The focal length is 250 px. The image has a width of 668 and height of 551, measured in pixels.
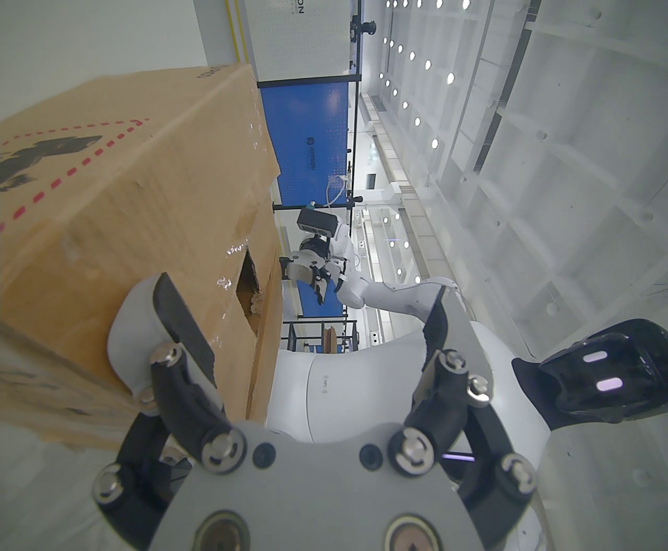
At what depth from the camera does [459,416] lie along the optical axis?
2.69 inches

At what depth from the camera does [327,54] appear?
222.8 cm

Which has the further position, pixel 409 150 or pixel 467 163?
pixel 409 150

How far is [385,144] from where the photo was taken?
6.440 m

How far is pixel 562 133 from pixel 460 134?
2017 mm

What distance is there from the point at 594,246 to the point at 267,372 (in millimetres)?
4595

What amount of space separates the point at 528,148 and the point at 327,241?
5308mm

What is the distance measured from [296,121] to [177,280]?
124.37 inches

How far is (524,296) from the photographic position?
4090 millimetres

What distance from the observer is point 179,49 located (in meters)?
0.381

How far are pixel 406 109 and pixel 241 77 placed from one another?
24.879ft

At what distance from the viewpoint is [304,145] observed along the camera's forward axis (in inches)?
115.86

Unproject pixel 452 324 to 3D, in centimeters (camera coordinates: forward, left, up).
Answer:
(9.3, -5.0, -1.7)

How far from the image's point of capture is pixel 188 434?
66 millimetres

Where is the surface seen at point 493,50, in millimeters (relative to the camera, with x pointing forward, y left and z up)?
(3944, -3006, 3957)

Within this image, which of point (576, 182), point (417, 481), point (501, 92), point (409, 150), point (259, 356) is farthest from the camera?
point (409, 150)

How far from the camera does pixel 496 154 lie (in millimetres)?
4537

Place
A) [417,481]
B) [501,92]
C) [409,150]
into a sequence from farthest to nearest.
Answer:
[409,150]
[501,92]
[417,481]

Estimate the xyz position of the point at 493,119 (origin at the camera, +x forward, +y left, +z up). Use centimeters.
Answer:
(446.1, -326.5, 301.5)

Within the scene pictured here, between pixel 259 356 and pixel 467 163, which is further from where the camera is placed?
pixel 467 163

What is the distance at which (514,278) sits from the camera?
4.241 m

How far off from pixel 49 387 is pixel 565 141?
532.1 centimetres

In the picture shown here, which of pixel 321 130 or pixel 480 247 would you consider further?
pixel 480 247
